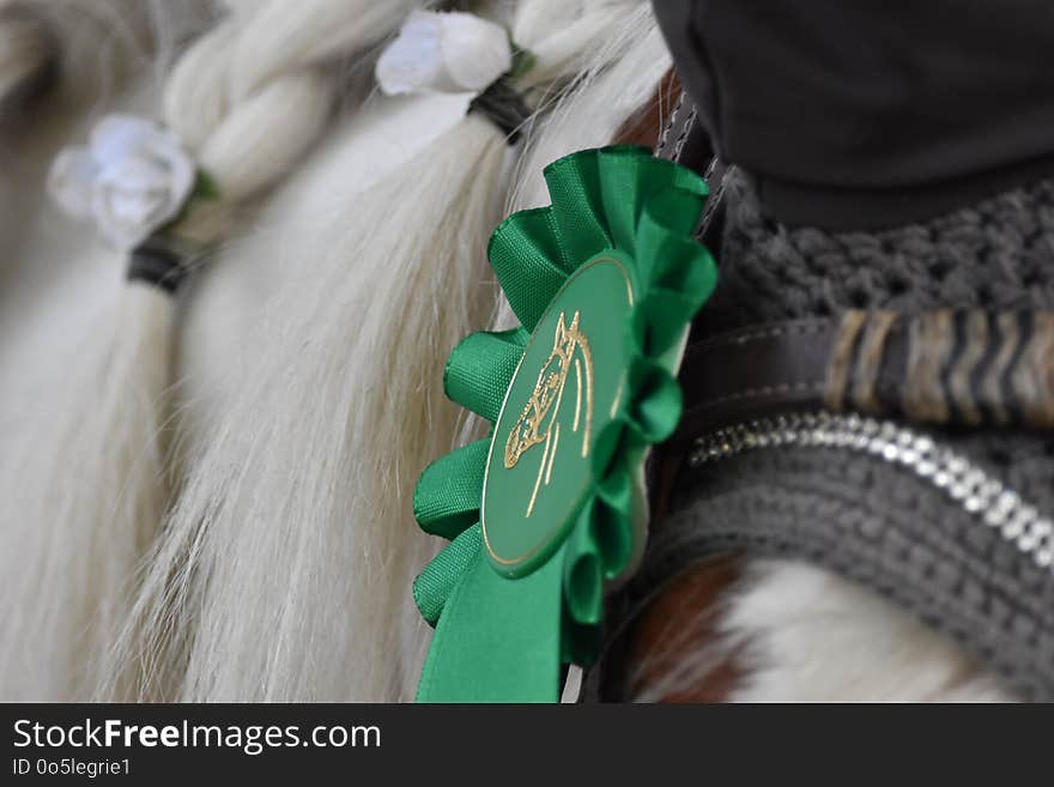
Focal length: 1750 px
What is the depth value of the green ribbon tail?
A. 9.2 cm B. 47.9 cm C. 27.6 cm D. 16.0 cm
C
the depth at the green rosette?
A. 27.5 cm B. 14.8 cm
A
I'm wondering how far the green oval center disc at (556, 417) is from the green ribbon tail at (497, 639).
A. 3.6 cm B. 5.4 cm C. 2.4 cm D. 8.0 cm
A
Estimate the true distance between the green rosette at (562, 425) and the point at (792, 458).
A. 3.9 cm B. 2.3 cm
A
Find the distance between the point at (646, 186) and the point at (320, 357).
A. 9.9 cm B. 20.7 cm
A
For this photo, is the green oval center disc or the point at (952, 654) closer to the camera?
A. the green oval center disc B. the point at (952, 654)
B
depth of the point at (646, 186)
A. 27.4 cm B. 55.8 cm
A
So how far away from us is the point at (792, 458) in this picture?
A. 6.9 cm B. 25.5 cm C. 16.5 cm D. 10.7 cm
B
